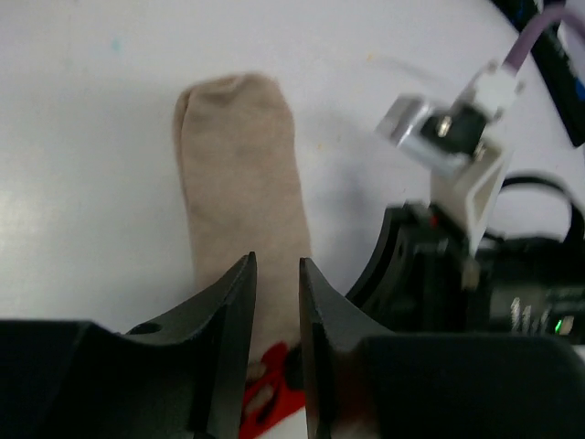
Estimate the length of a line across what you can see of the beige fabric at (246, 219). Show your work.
Physical span ≈ 17.2 cm
Edge pixels: (225, 78), (266, 349)
Span in pixels = √((266 - 225)² + (349 - 78)²) = 274 px
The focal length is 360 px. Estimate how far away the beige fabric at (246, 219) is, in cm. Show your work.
Depth = focal length × physical span / span in pixels = 360 × 17.2 / 274 = 22.6 cm
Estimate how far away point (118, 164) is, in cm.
19.0
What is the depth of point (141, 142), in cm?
19.8
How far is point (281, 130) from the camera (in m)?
0.250
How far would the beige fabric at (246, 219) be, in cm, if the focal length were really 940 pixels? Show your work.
Depth = focal length × physical span / span in pixels = 940 × 17.2 / 274 = 59.0 cm
